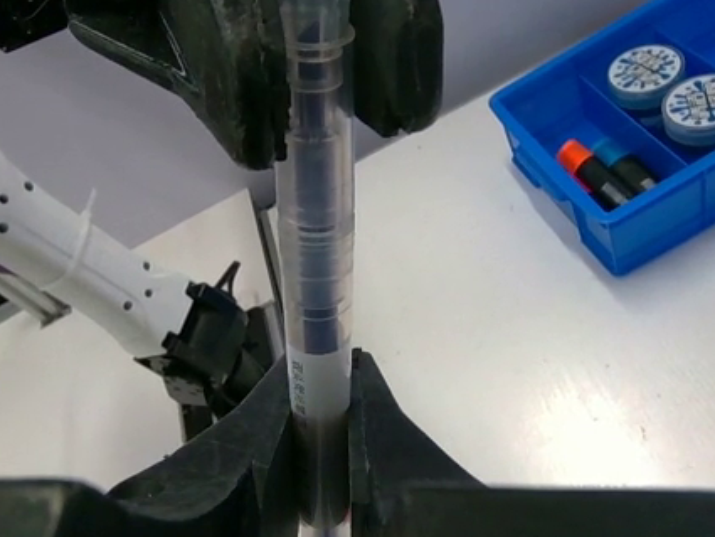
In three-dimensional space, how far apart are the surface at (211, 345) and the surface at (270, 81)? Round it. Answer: The distance from the surface at (211, 345) to the surface at (270, 81) is 48 centimetres.
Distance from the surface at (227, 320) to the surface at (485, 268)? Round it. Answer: In the real scene, the surface at (485, 268) and the surface at (227, 320) are separated by 24 centimetres, point to point.
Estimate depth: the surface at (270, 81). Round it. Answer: The distance between the lens and the surface at (270, 81) is 7 centimetres.
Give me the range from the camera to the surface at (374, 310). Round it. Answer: The depth of the surface at (374, 310) is 65 centimetres.
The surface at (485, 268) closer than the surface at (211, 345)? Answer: No
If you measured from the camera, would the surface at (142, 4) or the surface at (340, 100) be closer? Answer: In the depth comparison of the surface at (142, 4) and the surface at (340, 100), the closer one is the surface at (340, 100).
